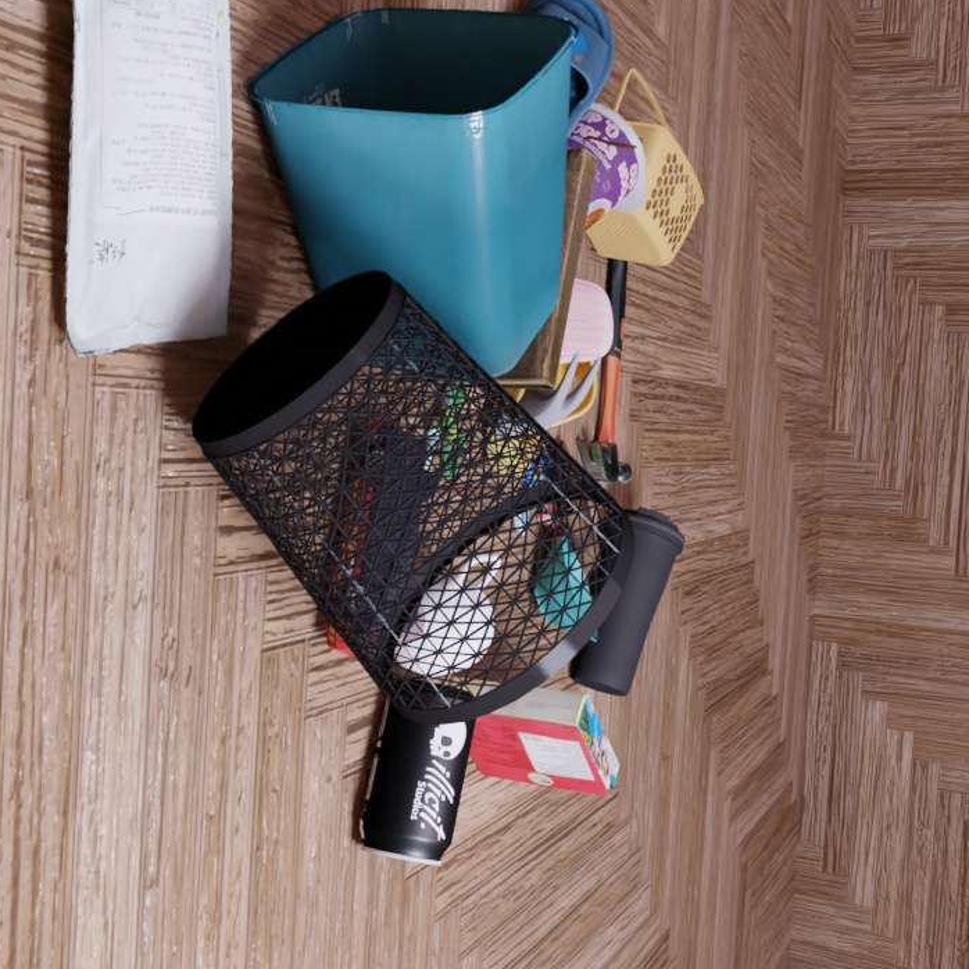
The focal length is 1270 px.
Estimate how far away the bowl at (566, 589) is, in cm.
140.0
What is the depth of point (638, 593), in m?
1.510
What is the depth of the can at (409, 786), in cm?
109.5
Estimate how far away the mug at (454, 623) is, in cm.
108.8
